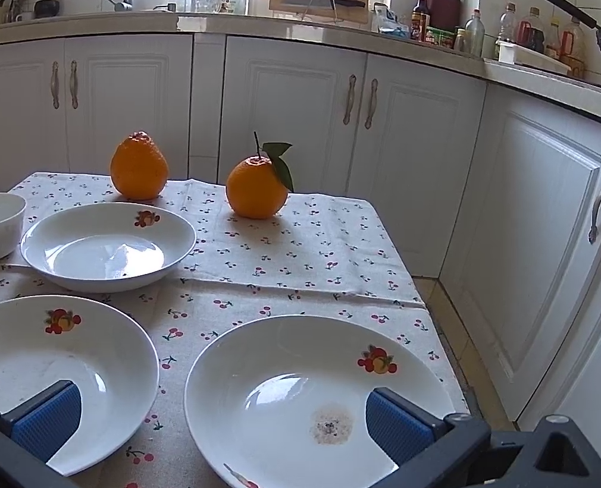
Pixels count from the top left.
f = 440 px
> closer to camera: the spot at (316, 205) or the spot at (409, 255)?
spot at (316, 205)
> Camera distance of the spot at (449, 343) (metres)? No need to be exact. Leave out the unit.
1.33
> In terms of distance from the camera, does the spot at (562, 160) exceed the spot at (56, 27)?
no
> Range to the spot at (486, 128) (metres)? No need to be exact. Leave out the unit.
1.20
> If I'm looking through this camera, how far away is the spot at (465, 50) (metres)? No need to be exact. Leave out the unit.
1.36
